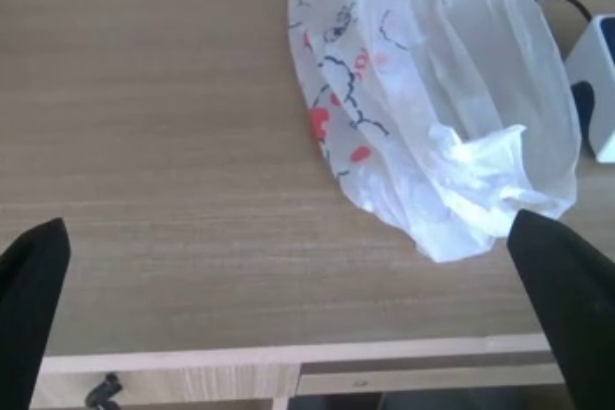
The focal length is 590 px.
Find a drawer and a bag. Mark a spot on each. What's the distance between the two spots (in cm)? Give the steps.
Drawer: pixel (235, 381), depth: about 47.1 cm
Bag: pixel (437, 127), depth: about 31.8 cm
Difference across the image: about 20.0 cm
Depth difference = 47.1 - 31.8 = 15.3 cm
Distance = sqrt(difference across the image^2 + depth difference^2) = sqrt(20.0^2 + 15.3^2) = 25.2 cm
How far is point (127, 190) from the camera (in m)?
0.456
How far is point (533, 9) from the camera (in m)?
0.489
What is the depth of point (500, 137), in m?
0.330
